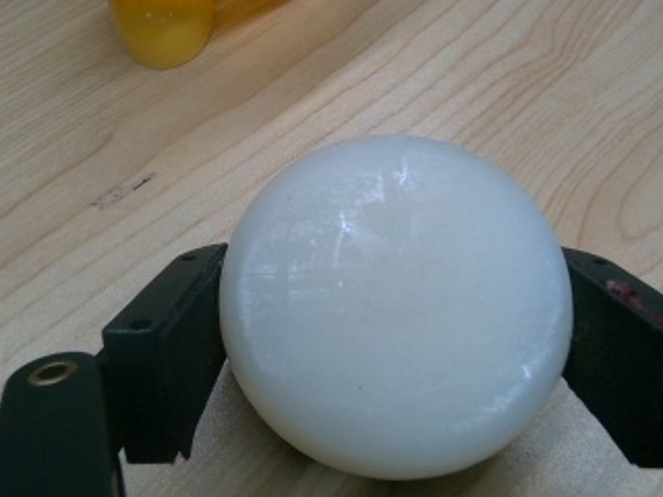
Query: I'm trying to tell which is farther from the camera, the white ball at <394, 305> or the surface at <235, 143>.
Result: The surface at <235, 143>
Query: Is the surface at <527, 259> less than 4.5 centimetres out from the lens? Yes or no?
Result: No
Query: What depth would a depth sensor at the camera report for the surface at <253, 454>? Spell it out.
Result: Ten centimetres
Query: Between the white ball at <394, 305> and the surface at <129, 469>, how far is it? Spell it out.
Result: Six centimetres
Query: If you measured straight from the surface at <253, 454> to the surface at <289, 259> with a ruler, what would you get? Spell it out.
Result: Five centimetres
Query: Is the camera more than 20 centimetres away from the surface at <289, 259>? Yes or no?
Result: No
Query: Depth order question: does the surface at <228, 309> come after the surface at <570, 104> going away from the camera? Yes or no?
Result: No
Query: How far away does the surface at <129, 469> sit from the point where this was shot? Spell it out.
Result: Nine centimetres
